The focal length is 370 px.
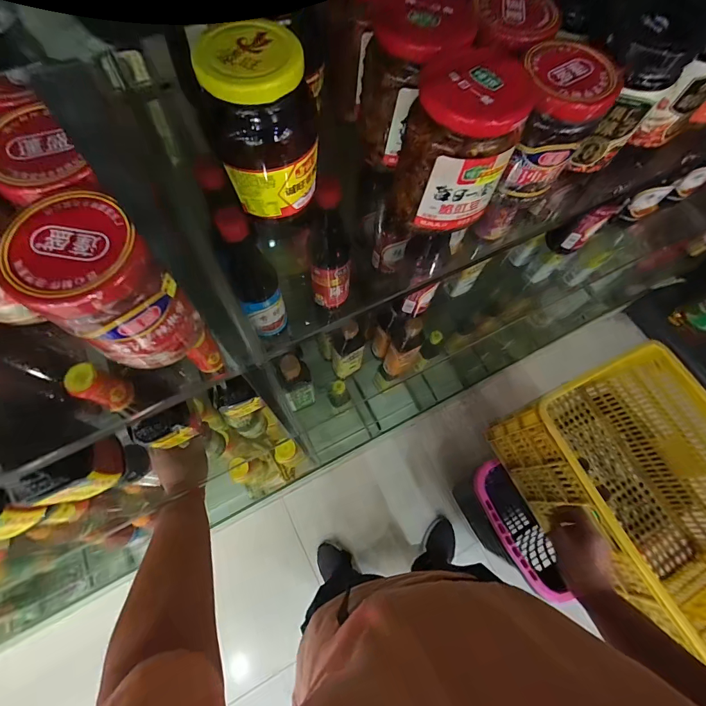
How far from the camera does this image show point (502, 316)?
1106 mm

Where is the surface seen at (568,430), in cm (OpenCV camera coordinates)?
(70.4, 25.4, 120.4)

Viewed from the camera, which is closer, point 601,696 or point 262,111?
point 262,111

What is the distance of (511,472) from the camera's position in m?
1.027

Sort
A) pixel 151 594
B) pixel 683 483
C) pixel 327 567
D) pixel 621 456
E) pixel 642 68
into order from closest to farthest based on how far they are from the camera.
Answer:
pixel 642 68, pixel 151 594, pixel 683 483, pixel 621 456, pixel 327 567

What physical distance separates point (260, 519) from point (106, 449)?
3.424 ft

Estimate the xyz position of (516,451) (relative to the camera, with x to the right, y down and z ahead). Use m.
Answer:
(0.420, 0.252, 0.946)

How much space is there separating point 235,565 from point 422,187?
4.747 feet

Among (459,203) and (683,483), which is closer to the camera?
(459,203)

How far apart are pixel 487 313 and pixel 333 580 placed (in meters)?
1.026

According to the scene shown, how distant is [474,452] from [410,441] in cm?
26.8

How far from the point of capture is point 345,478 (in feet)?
4.782

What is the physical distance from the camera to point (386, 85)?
24.7cm

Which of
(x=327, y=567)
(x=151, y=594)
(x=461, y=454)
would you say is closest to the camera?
(x=151, y=594)

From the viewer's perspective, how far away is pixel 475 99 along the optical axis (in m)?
0.208

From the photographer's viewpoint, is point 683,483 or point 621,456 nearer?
point 683,483

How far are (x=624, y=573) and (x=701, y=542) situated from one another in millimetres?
425

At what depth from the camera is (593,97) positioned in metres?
0.225

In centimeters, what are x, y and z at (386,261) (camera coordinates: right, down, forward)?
(5.2, -14.4, 58.2)

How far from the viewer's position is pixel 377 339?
808mm

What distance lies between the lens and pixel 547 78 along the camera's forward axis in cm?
23.0

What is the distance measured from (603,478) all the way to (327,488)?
3.078 ft

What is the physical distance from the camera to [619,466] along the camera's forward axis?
1100 mm
